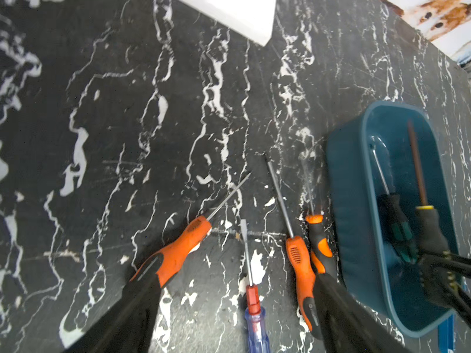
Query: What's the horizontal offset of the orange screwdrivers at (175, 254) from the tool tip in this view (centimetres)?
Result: 5.2 cm left
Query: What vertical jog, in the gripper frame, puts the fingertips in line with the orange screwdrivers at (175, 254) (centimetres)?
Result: 4.3 cm down
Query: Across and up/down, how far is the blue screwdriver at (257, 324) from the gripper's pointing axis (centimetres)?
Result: 1.8 cm right and 11.7 cm down
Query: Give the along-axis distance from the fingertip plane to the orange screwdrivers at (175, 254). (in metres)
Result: 0.056 m
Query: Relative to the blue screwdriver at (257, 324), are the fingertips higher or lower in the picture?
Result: higher
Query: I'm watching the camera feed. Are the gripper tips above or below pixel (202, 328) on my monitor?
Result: above
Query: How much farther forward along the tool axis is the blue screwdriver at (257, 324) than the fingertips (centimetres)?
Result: 4.5 cm
